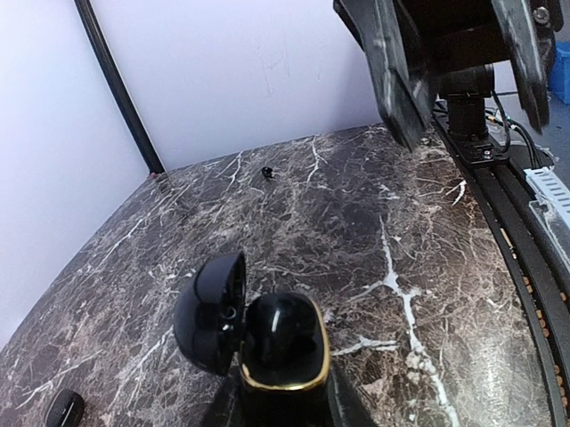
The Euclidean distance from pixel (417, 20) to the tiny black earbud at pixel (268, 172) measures 16.9 inches.
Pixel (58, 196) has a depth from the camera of 21.4 inches.
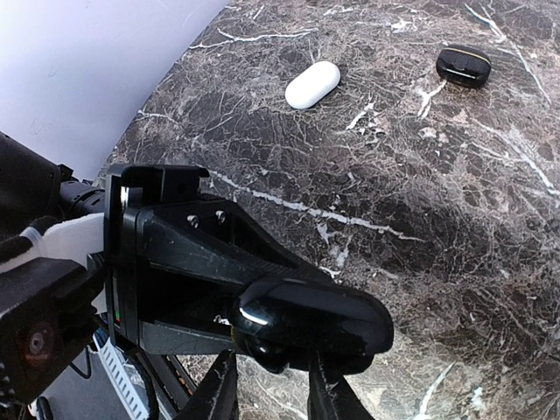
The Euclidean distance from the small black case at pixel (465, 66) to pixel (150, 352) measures 12.5 inches.
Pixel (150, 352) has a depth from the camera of 4.9 inches.
